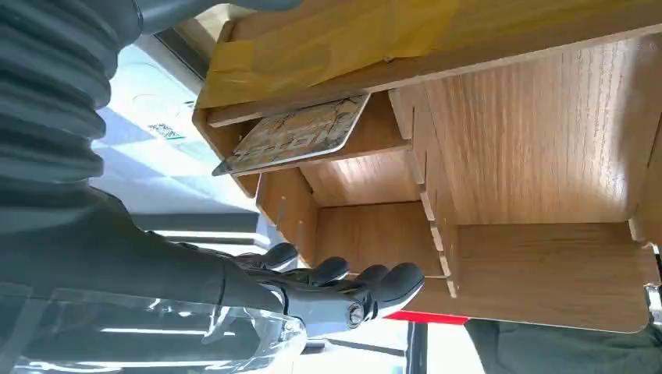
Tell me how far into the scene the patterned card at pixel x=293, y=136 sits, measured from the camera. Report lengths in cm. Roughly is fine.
12 centimetres
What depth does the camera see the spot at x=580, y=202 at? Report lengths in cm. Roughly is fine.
19 centimetres
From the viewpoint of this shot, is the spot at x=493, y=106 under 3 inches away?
no
